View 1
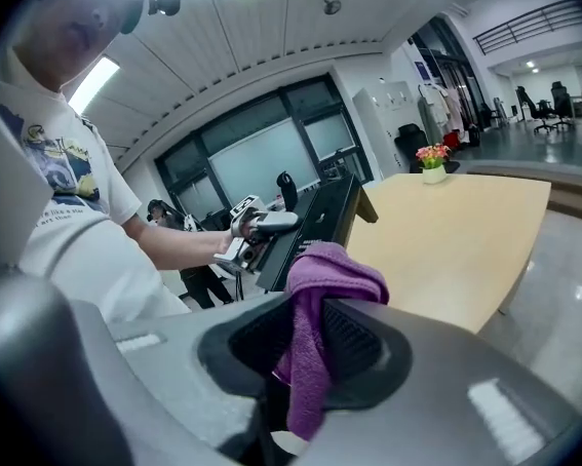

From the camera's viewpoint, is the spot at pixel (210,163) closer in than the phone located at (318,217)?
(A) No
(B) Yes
(A)
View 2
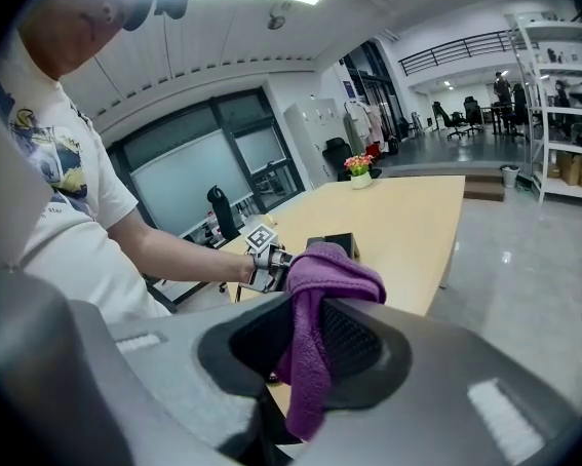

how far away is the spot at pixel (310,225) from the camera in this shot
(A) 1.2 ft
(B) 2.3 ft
(B)
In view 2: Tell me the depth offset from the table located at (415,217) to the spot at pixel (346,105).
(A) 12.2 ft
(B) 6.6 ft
(B)
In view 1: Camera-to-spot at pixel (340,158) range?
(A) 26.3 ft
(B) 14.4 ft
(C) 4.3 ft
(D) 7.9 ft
(D)
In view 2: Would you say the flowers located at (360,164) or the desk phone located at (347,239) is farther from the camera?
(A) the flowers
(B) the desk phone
(A)
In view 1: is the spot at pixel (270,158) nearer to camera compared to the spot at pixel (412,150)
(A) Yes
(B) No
(B)
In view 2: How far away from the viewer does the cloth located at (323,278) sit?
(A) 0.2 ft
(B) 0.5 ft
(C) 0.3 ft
(C)
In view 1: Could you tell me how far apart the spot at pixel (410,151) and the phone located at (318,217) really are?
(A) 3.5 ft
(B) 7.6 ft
(B)
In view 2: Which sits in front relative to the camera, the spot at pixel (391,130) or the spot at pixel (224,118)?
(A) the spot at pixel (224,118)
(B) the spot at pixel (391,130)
(A)
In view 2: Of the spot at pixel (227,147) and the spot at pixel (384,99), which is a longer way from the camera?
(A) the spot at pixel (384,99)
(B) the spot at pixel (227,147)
(A)
